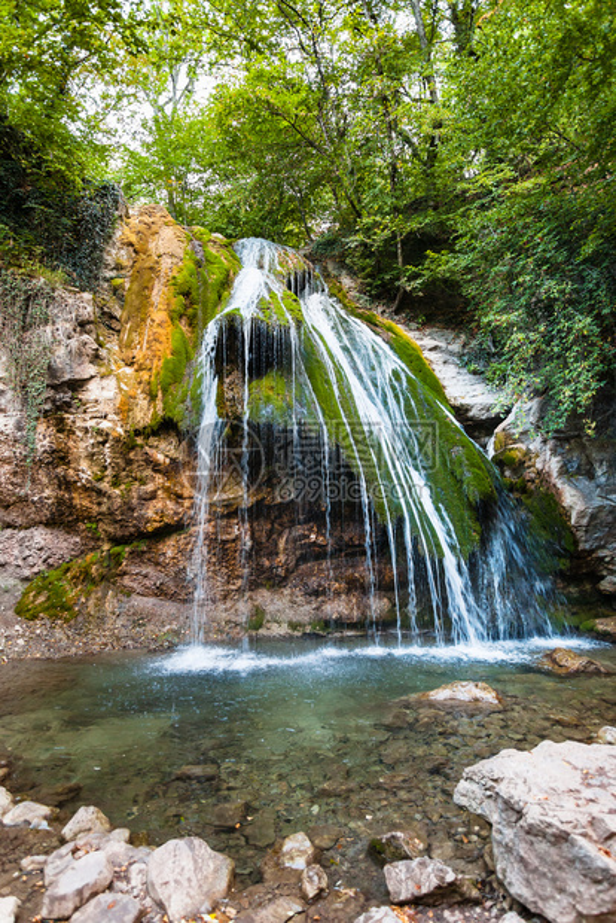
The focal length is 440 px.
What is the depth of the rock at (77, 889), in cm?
185.0
